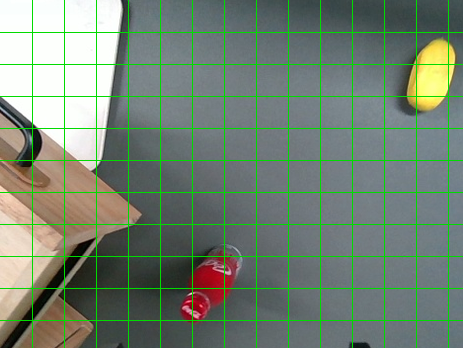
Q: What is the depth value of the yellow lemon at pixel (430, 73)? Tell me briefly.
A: In camera coordinates, the yellow lemon at pixel (430, 73) has a depth of 47.4 centimetres.
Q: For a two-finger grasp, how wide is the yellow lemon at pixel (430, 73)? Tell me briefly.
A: To grasp the yellow lemon at pixel (430, 73), the gripper must open about 5.1 centimetres.
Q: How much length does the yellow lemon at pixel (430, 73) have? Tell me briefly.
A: The actual length of the yellow lemon at pixel (430, 73) is close to 9.2 centimetres.
